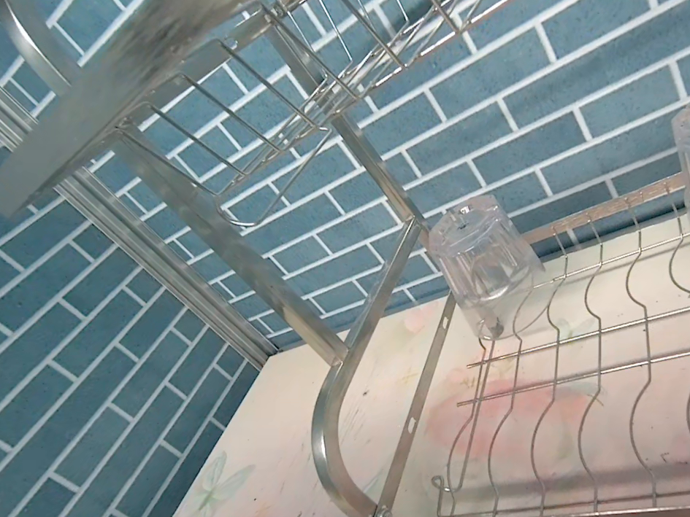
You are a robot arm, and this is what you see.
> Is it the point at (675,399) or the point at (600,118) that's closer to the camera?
The point at (675,399)
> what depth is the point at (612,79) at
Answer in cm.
41.4 centimeters
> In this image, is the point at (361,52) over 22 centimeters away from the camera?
Yes
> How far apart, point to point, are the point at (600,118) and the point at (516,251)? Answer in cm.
17.2 centimeters
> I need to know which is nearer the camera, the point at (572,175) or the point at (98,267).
The point at (572,175)
